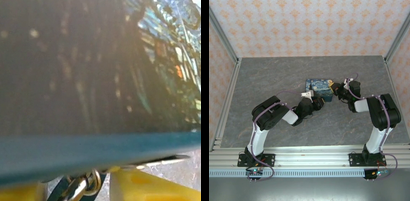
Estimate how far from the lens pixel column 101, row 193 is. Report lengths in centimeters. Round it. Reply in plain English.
The distance from the camera to pixel column 101, row 193 is 15 centimetres.

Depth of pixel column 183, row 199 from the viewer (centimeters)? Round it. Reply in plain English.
As far as I can tell, pixel column 183, row 199 is 7 centimetres from the camera.

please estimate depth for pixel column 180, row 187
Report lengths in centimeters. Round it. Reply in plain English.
Measured from the camera, pixel column 180, row 187 is 8 centimetres away.

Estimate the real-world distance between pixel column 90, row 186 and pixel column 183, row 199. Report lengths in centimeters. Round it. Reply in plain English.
The real-world distance between pixel column 90, row 186 and pixel column 183, row 199 is approximately 3 centimetres.

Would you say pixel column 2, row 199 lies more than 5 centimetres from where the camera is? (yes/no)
yes

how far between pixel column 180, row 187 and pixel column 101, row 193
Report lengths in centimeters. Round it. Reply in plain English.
From pixel column 180, row 187 to pixel column 101, row 193 it is 8 centimetres.

